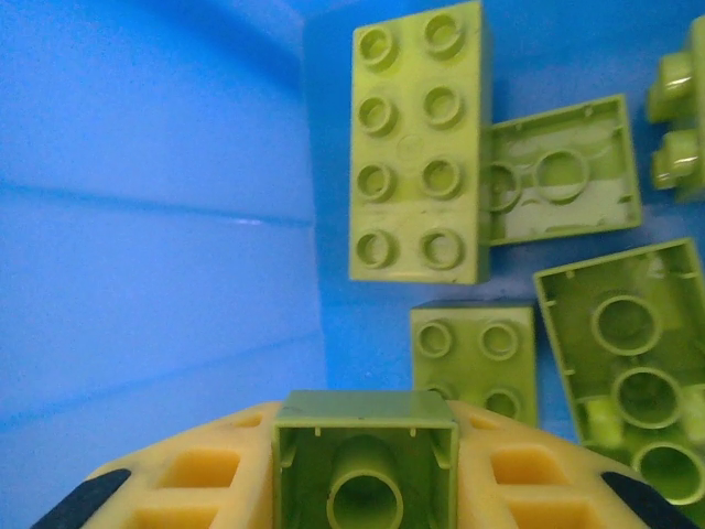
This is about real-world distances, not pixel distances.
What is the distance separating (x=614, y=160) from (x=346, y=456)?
0.089 m

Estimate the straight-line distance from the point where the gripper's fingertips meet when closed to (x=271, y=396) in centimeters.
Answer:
4.4

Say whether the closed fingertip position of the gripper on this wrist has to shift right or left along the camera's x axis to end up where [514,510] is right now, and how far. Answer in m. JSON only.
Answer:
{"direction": "right", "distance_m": 0.018}

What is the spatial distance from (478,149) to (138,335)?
0.085 metres

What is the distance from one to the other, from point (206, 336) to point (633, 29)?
0.135 metres

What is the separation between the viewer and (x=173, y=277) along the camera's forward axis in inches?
3.95

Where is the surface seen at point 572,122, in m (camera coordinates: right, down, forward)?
(0.053, -0.035, 0.105)

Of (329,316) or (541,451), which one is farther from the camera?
(329,316)

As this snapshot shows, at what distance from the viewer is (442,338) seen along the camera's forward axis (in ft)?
0.376

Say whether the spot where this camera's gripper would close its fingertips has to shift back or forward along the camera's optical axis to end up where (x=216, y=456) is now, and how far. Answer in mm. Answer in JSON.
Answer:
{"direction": "back", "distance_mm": 24}

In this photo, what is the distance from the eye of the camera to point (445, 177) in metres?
0.100

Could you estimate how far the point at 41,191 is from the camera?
77mm

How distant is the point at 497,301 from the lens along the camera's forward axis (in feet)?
0.384

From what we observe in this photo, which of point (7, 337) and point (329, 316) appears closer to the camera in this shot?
point (7, 337)

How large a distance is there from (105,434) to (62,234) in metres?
0.040

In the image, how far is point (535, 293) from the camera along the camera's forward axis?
12.0cm

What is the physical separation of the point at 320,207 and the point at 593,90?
89 mm

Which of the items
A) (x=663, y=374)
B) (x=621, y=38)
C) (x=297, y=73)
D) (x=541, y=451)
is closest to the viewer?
(x=541, y=451)

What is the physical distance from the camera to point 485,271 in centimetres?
10.8

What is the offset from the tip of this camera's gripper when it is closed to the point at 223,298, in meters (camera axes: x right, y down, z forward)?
(-0.037, -0.026, 0.020)

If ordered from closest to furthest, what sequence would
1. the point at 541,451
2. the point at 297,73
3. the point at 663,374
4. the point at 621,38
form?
the point at 541,451
the point at 663,374
the point at 621,38
the point at 297,73

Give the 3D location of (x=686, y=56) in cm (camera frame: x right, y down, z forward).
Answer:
(6.5, -4.1, 8.4)

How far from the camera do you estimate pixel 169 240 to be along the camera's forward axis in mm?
99

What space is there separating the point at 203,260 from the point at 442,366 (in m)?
0.067

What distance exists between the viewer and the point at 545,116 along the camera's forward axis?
0.106m

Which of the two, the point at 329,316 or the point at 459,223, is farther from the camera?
the point at 329,316

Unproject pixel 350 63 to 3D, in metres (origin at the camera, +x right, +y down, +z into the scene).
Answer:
(-0.002, -0.068, 0.146)
